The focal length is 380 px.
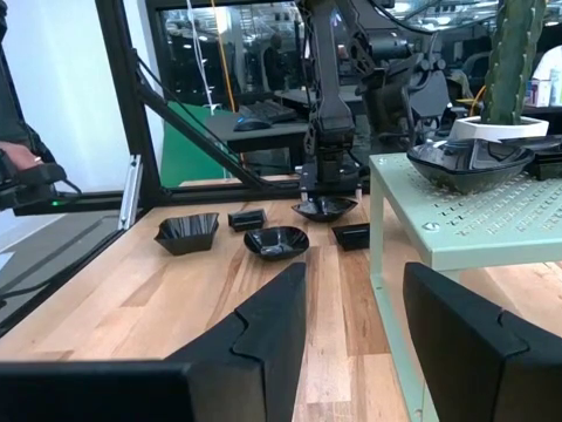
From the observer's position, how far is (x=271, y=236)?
0.56m

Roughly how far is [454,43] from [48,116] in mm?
3369

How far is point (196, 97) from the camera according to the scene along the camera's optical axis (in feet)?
11.90

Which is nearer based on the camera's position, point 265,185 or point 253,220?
point 253,220

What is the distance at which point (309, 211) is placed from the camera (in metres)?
0.64

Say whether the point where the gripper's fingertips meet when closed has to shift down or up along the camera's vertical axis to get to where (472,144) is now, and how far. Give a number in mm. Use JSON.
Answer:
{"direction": "up", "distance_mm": 69}

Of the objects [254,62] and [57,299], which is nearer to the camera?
[57,299]

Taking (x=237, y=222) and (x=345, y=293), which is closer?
(x=345, y=293)

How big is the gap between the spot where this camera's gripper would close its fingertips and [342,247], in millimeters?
430

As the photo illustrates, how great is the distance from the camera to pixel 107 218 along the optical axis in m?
0.76

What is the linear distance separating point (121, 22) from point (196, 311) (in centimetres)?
52.5

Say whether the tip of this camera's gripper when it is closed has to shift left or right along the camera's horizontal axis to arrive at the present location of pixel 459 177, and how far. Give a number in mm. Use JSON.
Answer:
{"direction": "right", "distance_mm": 97}

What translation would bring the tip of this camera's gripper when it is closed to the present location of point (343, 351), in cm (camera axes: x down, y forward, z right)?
(10.7, 23.2, 3.5)

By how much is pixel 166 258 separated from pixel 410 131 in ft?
1.24

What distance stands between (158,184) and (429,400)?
2.124 ft

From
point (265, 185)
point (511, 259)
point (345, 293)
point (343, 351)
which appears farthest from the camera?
point (265, 185)

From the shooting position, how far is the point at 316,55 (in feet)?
2.14

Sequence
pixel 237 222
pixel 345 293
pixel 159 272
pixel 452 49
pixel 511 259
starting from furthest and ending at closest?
1. pixel 452 49
2. pixel 237 222
3. pixel 159 272
4. pixel 345 293
5. pixel 511 259

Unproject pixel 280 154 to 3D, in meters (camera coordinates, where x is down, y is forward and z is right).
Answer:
(-0.172, 1.170, 0.001)

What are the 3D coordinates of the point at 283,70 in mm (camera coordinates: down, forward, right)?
(-1261, 3462, 33)

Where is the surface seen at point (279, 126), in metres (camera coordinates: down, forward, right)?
(-0.266, 1.206, -0.003)

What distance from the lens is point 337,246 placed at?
1.767 ft

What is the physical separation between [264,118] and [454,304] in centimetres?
127.8

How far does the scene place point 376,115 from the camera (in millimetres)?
514

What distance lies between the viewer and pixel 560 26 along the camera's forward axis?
96.61 inches

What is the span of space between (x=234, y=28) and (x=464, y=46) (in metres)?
2.09

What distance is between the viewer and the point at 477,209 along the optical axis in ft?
0.75
